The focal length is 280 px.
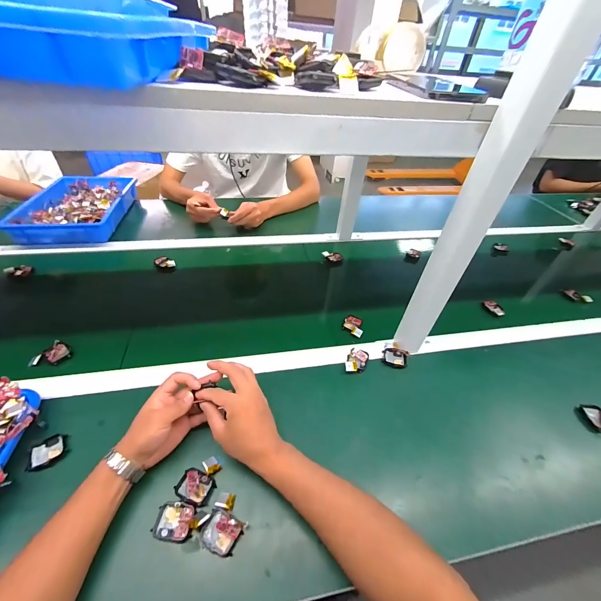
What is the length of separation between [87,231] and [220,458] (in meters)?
0.70

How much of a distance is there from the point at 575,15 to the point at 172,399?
59.0 centimetres

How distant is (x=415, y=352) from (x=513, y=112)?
1.335 ft

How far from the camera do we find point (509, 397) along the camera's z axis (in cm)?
52.3

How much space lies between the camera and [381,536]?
30.9 centimetres

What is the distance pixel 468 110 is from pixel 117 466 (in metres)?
0.59

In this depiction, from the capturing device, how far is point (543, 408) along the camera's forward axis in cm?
50.3

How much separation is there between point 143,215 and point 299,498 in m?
0.99

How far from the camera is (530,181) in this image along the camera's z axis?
151.1 centimetres

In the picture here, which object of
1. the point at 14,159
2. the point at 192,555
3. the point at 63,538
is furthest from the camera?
the point at 14,159

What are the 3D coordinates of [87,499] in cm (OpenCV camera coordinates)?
(-24.7, 23.0, 32.7)

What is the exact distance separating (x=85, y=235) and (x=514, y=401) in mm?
1055

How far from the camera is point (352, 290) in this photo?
0.91m

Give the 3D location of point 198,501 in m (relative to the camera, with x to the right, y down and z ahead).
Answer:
(-0.131, 0.259, 0.364)

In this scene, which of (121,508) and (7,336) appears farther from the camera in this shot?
(7,336)

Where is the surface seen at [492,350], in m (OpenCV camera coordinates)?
(0.396, 0.102, 0.583)

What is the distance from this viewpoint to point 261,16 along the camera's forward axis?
1.420ft

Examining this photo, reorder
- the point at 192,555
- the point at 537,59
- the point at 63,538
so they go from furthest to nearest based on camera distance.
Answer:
1. the point at 192,555
2. the point at 63,538
3. the point at 537,59

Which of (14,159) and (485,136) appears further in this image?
(14,159)

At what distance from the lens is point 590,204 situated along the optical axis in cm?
107.1

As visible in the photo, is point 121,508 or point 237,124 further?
point 121,508

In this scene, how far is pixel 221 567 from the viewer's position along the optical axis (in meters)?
0.33

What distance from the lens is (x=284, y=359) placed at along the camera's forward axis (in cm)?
55.9
